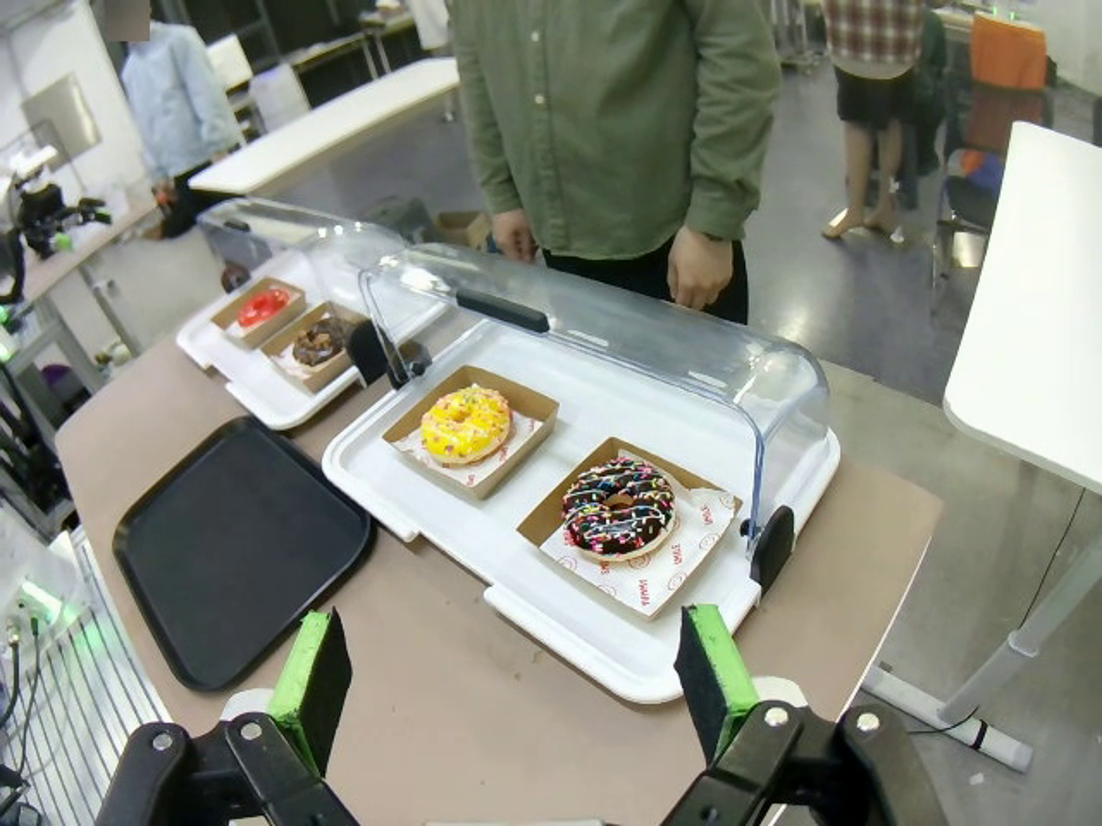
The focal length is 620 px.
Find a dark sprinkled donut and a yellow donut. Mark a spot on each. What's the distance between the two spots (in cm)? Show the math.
Dark sprinkled donut: pixel (617, 508), depth: about 50.2 cm
Yellow donut: pixel (465, 425), depth: about 61.1 cm
Offset across the image: about 15.4 cm
Depth offset = 61.1 - 50.2 = 10.9 cm
Distance = sqrt(offset across the image^2 + depth offset^2) = sqrt(15.4^2 + 10.9^2) = 18.9 cm
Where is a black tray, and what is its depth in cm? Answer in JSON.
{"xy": [243, 537], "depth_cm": 61.4}
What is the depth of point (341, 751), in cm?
43.1
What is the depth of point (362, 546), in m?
0.561
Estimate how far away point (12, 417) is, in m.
1.864
